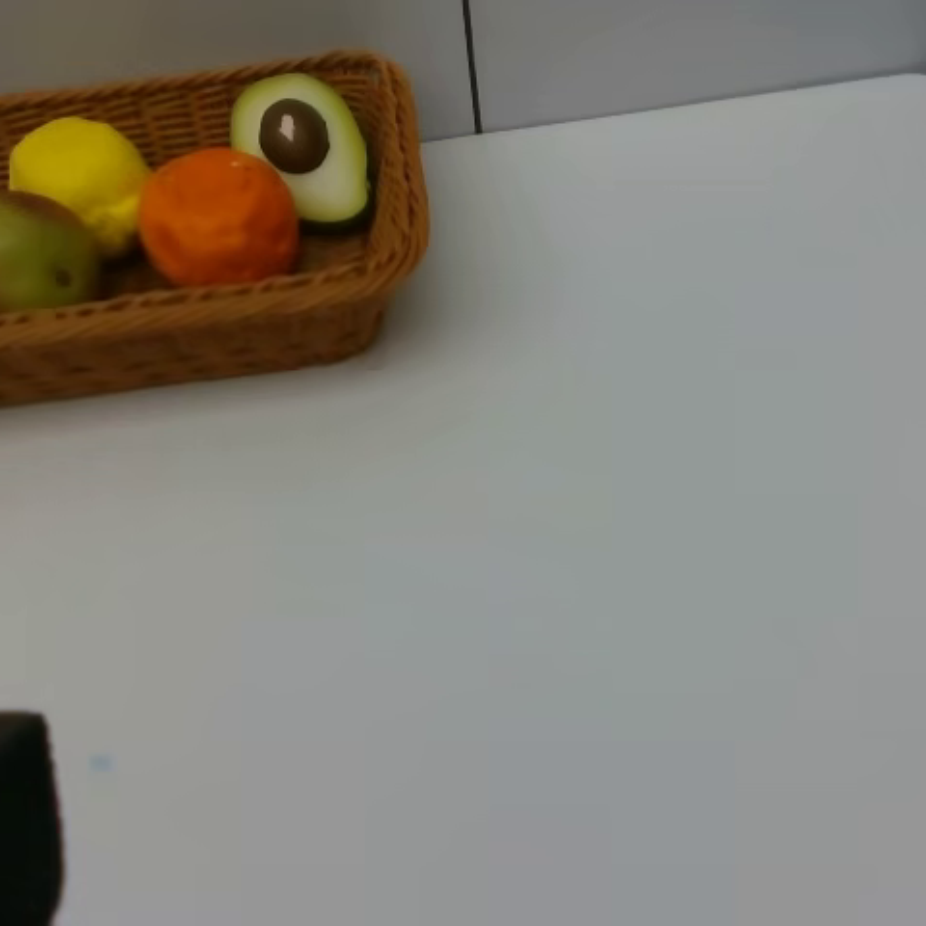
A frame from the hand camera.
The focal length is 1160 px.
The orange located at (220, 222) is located 17.2 in from the end effector's fingertips.
